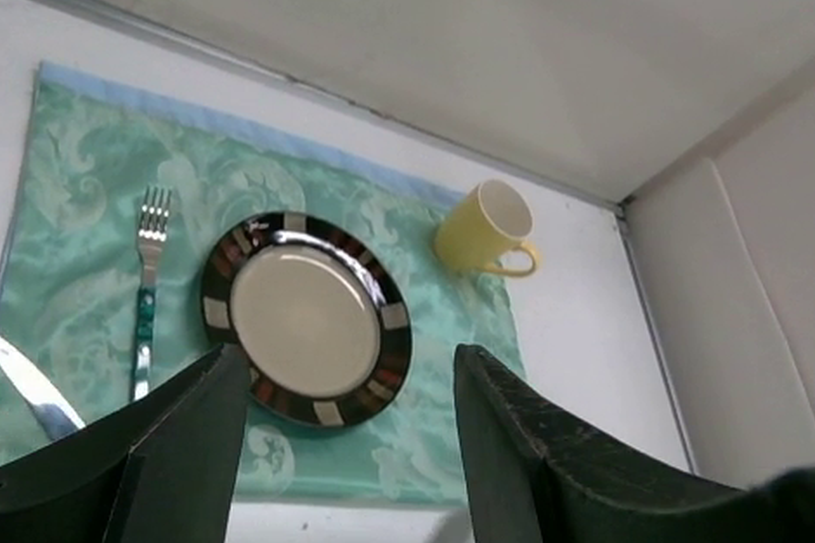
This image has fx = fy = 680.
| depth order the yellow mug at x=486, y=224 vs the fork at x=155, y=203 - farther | yellow mug |
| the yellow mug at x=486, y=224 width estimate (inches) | 3.8 |
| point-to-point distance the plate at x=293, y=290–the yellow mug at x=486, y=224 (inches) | 8.8 |
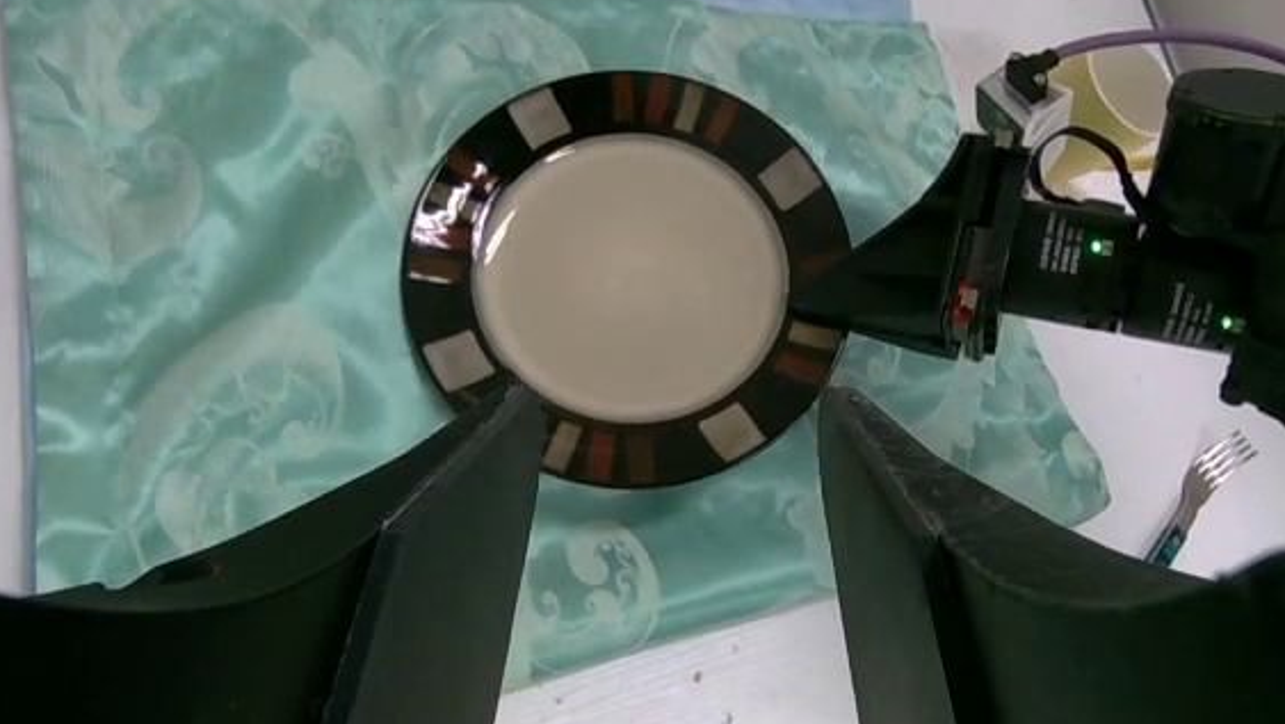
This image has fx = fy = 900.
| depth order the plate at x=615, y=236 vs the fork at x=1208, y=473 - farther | fork |
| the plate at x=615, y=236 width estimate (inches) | 7.6 |
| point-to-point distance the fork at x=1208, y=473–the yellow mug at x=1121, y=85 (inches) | 11.2 |
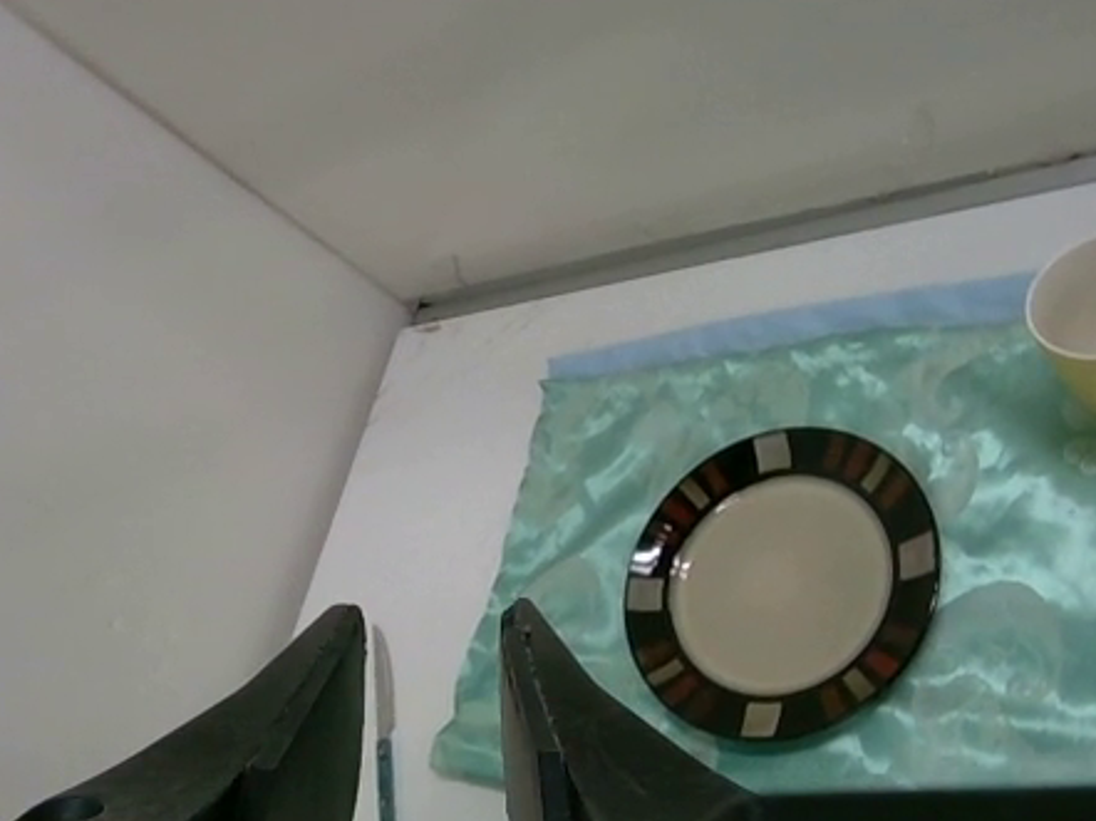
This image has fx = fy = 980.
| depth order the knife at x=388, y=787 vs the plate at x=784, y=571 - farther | knife |
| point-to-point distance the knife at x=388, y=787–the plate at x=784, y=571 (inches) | 15.0 |
